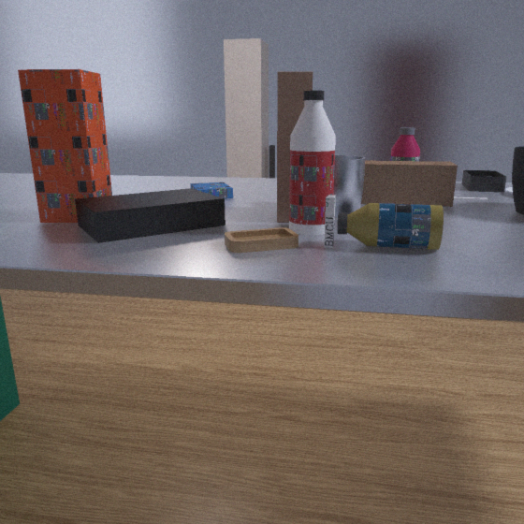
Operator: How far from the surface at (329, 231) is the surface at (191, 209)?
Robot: Approx. 22.9 centimeters.
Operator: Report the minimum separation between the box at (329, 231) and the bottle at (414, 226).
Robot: Approx. 0.4 centimeters.
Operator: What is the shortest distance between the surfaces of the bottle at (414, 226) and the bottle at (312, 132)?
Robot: Approx. 4.4 centimeters.
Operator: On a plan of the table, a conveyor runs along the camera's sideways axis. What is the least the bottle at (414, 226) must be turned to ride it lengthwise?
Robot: Approx. 12°.
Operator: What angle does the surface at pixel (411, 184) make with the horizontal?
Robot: Approx. 90°.
